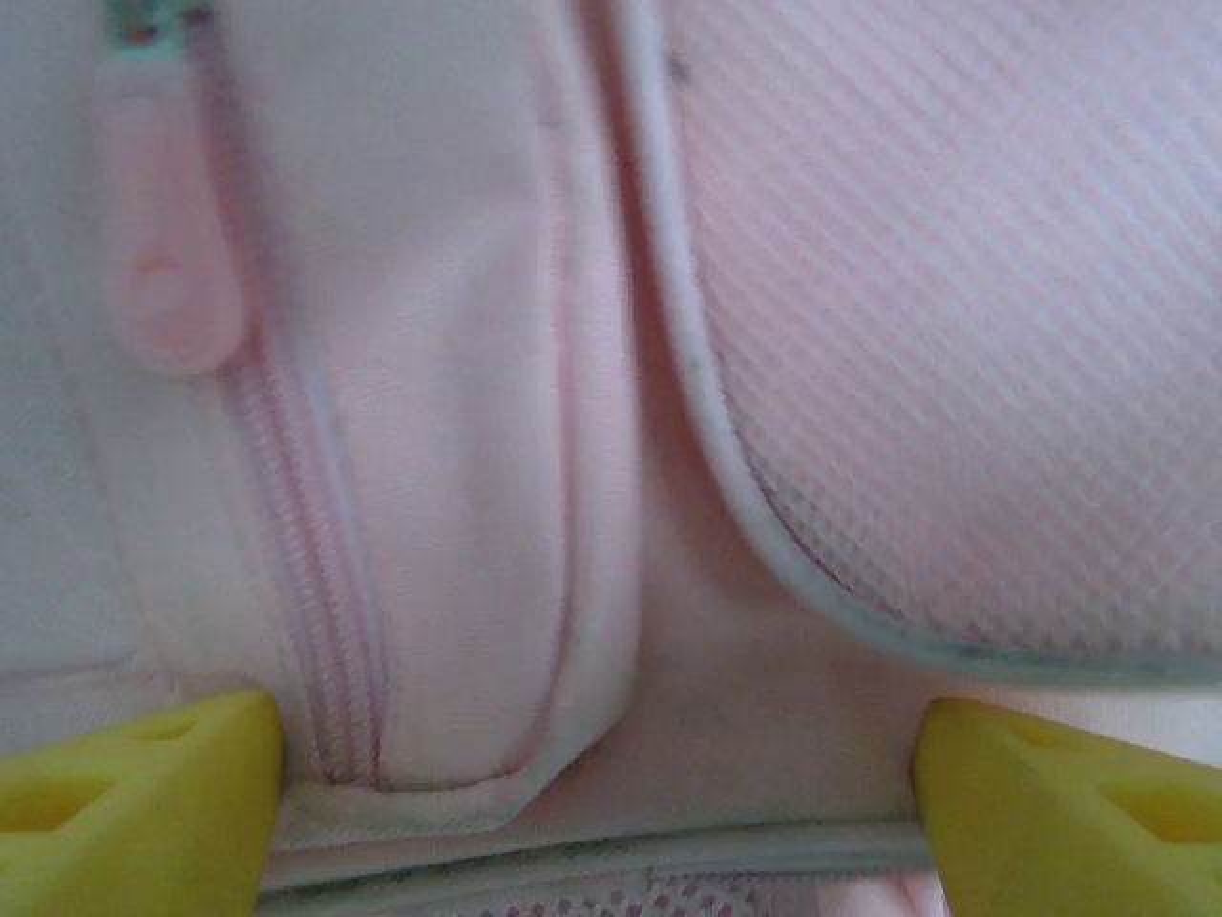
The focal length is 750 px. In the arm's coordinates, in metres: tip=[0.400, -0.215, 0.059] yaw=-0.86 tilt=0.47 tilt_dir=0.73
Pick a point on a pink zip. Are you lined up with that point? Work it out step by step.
Pink zip: pixel (306, 574)
Going straight down, the gripper lands at: (604, 739)
Offset right in the picture ≈ -0.034 m
Offset up in the picture ≈ 0.022 m
Picture right, in the arm's axes = (cos(yaw), sin(yaw)) = (cos(-0.86), sin(-0.86)) = (0.652, -0.758)
Picture up, in the arm's axes = (-sin(yaw), cos(yaw)) = (0.758, 0.652)
Move = offset right × picture right + offset up × picture up = -0.034 × (0.652, -0.758) + 0.022 × (0.758, 0.652) = (-0.005, 0.040) m
New position = tip + move = (0.400, -0.215) + (-0.005, 0.040) = (0.395, -0.175) m
Length of the move = √((-0.005)² + 0.040²) = 0.040 m
Lined up (within 0.02 m)? 0.040 ≥ 0.02, so no
